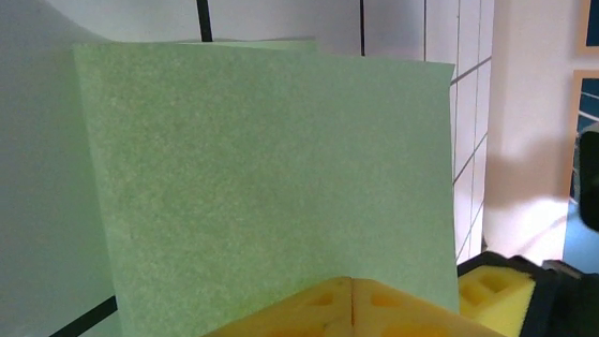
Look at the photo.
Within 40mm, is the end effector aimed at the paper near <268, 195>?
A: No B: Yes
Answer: B
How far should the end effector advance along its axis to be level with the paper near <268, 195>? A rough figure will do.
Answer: 11mm.
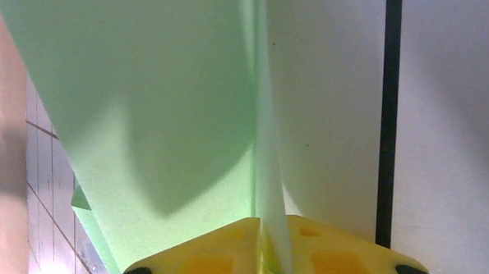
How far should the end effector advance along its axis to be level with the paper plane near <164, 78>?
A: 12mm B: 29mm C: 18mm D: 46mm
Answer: B
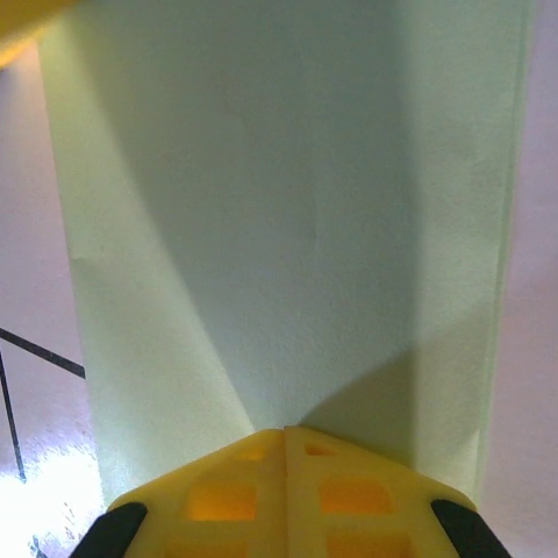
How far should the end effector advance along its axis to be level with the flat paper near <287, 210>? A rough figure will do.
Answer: 8mm.
